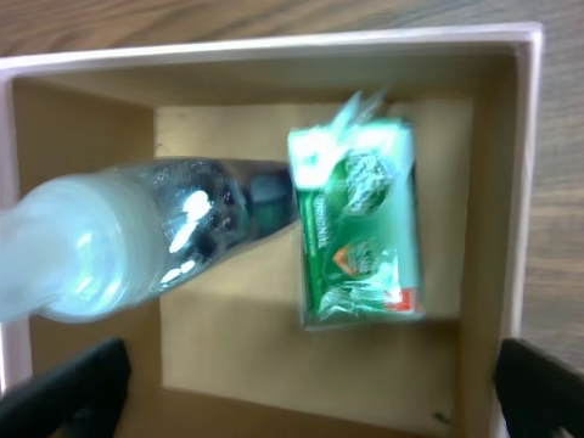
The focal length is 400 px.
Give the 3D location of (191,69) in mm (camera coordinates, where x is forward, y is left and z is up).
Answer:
(141, 36, 53)

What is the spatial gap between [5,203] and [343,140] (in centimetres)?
14.1

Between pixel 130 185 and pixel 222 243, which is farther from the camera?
pixel 222 243

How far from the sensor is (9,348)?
162 mm

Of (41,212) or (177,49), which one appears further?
(177,49)

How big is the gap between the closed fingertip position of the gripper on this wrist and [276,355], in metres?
0.15

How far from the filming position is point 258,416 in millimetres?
236

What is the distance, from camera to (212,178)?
0.13 metres

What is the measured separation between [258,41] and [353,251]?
0.10 meters

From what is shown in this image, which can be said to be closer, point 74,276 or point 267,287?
point 74,276

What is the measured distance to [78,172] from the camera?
189 mm

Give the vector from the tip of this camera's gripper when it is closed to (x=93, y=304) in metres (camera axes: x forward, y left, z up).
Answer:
(0.018, 0.059, 0.010)

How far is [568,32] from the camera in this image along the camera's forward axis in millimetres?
177

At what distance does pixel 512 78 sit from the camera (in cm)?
10.6

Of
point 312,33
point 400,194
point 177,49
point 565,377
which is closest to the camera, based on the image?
point 565,377

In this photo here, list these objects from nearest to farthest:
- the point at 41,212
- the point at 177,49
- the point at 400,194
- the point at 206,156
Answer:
the point at 41,212 < the point at 177,49 < the point at 400,194 < the point at 206,156

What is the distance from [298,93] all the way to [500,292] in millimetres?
122

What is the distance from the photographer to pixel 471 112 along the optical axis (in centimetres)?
19.3

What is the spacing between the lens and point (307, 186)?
187mm

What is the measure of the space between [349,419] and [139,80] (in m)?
0.21

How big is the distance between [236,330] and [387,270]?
111 mm

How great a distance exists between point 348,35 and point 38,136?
0.14 m

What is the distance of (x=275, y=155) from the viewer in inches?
8.79

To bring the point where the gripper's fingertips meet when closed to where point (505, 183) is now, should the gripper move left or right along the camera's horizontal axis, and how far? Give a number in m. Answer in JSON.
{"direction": "right", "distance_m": 0.059}

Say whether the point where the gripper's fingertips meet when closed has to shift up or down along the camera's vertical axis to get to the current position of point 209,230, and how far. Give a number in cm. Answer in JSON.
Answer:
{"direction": "up", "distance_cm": 3.1}

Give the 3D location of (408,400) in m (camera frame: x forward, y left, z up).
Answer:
(0.219, -0.065, -0.102)

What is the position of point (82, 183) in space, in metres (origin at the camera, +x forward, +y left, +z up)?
(0.111, 0.058, 0.010)
